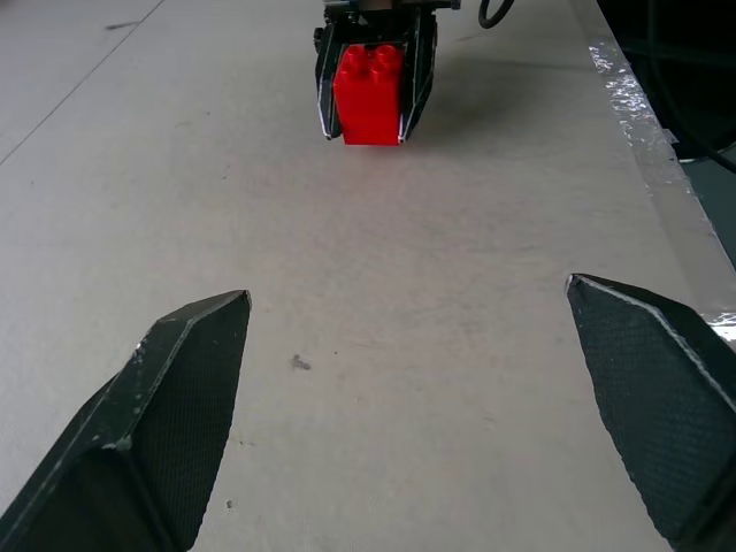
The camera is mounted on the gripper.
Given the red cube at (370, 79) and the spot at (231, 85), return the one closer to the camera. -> the red cube at (370, 79)
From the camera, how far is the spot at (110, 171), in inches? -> 10.4 in
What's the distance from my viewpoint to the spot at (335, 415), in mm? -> 159 mm
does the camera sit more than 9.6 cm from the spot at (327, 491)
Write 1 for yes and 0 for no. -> 1
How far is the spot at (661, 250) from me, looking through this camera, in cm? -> 19.5 cm
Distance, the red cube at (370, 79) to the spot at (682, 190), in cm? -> 15.9 cm
